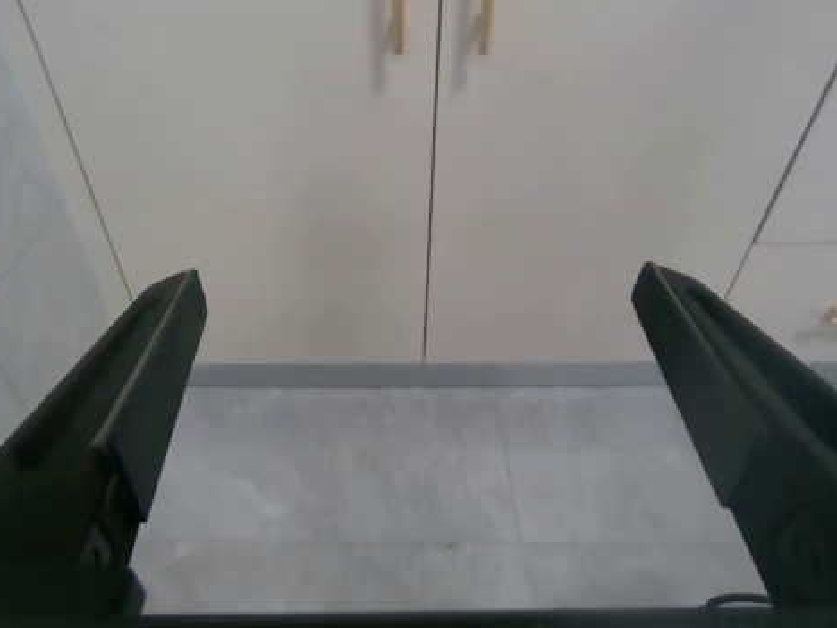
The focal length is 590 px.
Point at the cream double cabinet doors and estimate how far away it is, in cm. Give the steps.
Position in the image: (344, 163)
Edges: (88, 173), (782, 173)
Size in the image = 782 − 88 = 694 px
Actual size ≈ 80.7 cm
Depth = focal length × actual size / size in the image = 590 × 80.7 / 694 = 68.6 cm
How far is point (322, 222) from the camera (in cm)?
72.8
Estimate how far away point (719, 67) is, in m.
0.588
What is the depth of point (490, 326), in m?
0.848
